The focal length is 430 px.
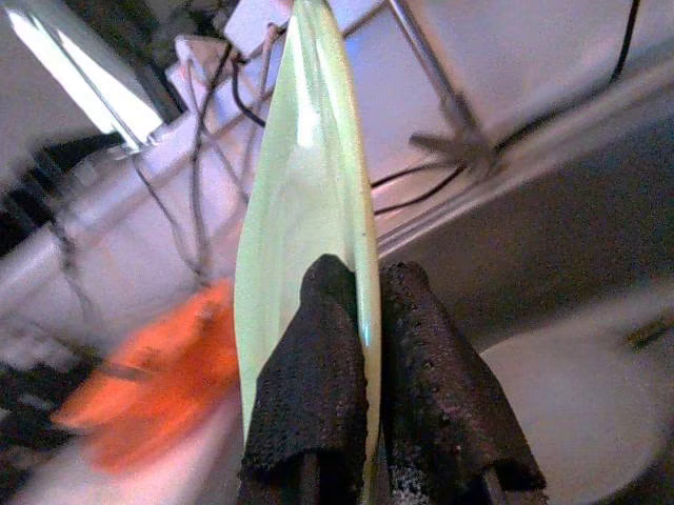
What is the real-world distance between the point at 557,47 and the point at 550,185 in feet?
0.527

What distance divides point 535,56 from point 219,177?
15.24 inches

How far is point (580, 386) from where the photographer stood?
1.214ft

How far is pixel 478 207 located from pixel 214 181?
0.325 m

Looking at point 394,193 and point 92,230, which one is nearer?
point 394,193

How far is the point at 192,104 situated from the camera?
19.29 inches

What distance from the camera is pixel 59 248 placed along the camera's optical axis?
62.3cm

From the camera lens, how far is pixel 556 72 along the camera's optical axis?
446mm

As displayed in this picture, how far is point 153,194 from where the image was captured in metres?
0.565

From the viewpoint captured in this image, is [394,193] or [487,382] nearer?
[487,382]

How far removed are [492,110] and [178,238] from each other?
435 millimetres

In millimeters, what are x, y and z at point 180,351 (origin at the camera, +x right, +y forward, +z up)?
(-146, 392, -98)

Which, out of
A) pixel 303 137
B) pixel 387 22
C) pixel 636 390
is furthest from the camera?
pixel 387 22

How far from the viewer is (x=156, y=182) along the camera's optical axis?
55.4cm

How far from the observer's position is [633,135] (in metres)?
0.356

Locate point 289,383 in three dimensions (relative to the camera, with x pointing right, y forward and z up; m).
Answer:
(-0.007, 0.062, -0.020)

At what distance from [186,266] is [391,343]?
57.6 cm

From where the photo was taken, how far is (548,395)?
38.0cm

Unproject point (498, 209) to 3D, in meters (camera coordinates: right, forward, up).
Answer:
(0.158, 0.409, 0.036)

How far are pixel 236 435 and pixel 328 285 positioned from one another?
0.936 ft

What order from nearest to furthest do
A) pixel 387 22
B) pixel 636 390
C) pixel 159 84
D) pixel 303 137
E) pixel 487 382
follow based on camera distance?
pixel 487 382, pixel 303 137, pixel 636 390, pixel 387 22, pixel 159 84

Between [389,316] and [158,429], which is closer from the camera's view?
[389,316]

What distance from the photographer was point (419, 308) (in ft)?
0.234
